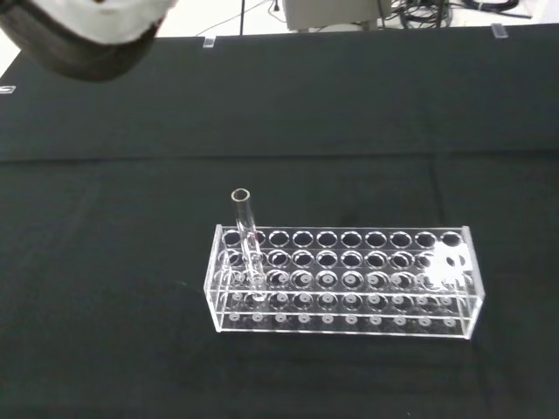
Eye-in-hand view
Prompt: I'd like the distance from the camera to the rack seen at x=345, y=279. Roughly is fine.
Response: 0.52 m.

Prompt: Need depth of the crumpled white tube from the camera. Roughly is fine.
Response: I don't see a crumpled white tube.

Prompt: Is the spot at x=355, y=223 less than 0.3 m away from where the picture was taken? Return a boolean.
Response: False

